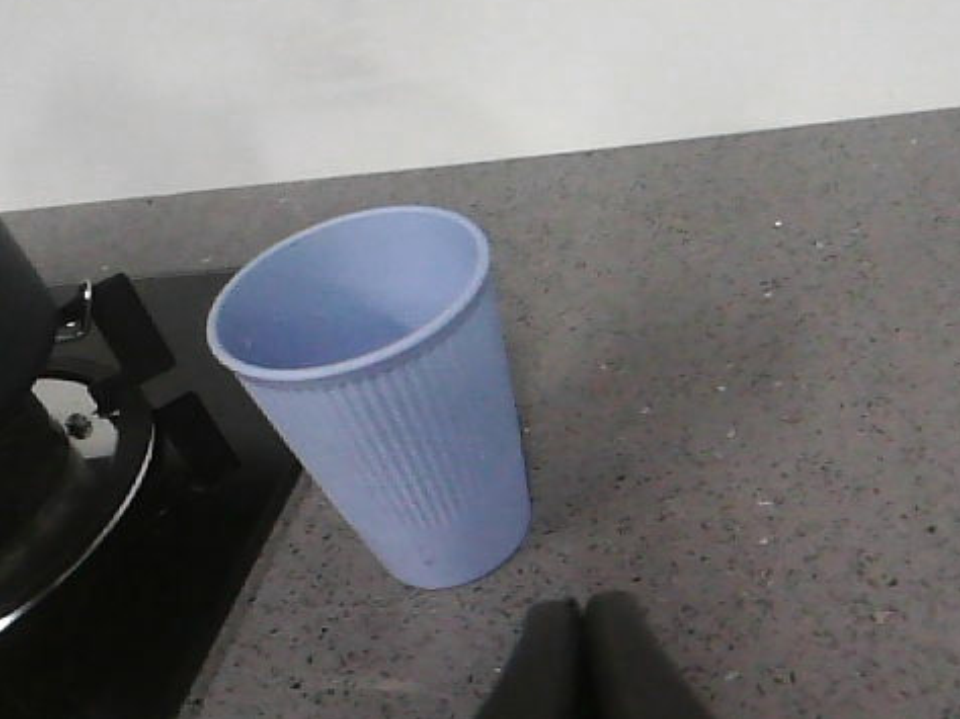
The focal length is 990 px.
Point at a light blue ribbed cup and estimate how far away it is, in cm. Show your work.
Position in the image: (359, 331)
Opposite edges: (300, 233), (527, 517)
Apparent span = √((527 - 300)² + (517 - 233)²) = 364 px
True span ≈ 11.7 cm
Depth = focal length · true span / apparent span = 990 · 11.7 / 364 = 31.8 cm
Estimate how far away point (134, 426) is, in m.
0.41
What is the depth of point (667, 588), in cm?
31.5
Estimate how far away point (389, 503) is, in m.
0.29
